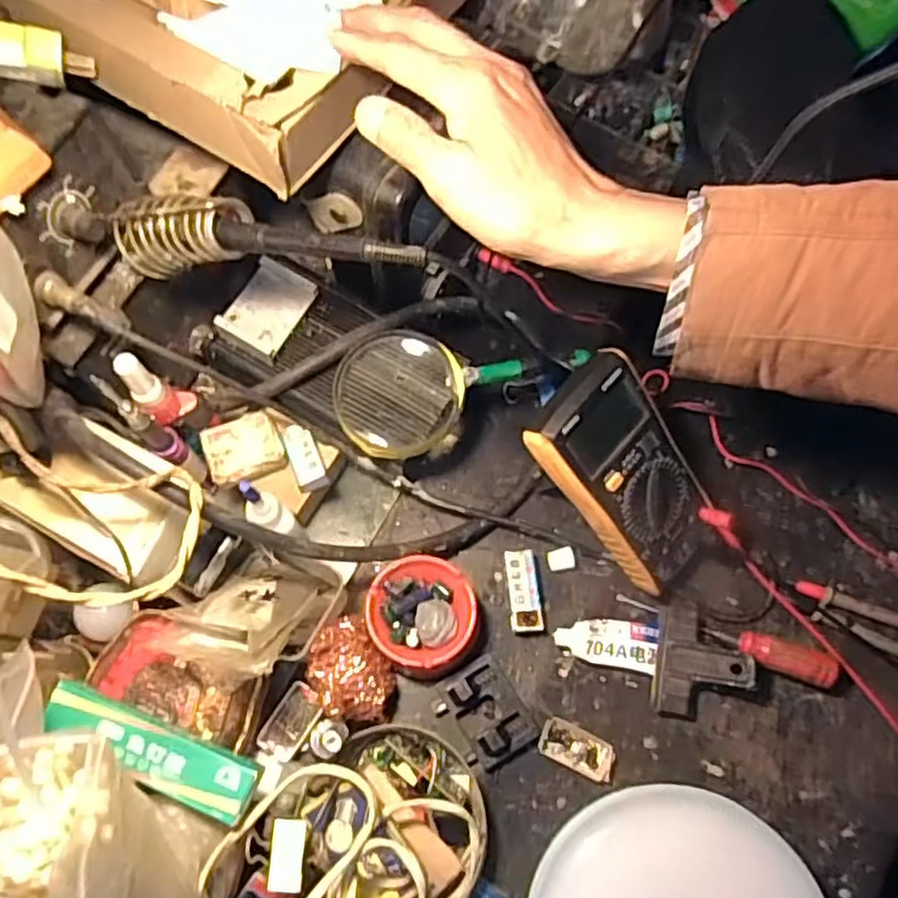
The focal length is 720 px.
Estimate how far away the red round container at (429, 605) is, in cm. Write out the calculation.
Opposite edges: (423, 554), (423, 679)
Actual span ~ 9.2 cm
Span in pixels = 679 - 554 = 125 px
Distance = focal length * actual span / span in pixels = 720 * 9.2 / 125 = 53.0 cm
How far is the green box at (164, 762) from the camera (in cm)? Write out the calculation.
Opposite edges: (46, 706), (250, 801)
Actual span ~ 14.4 cm
Span in pixels = sqrt((250 - 46)**2 + (801 - 706)**2) = 225 px
Distance = focal length * actual span / span in pixels = 720 * 14.4 / 225 = 46.1 cm
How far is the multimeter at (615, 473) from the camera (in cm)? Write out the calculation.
Opposite edges: (560, 387), (695, 557)
Actual span ~ 15.3 cm
Span in pixels = sqrt((695 - 560)**2 + (557 - 387)**2) = 217 px
Distance = focal length * actual span / span in pixels = 720 * 15.3 / 217 = 50.8 cm
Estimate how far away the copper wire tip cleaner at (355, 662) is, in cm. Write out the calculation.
Opposite edges: (322, 627), (379, 721)
Actual span ~ 7.7 cm
Span in pixels = sqrt((379 - 322)**2 + (721 - 627)**2) = 110 px
Distance = focal length * actual span / span in pixels = 720 * 7.7 / 110 = 50.4 cm
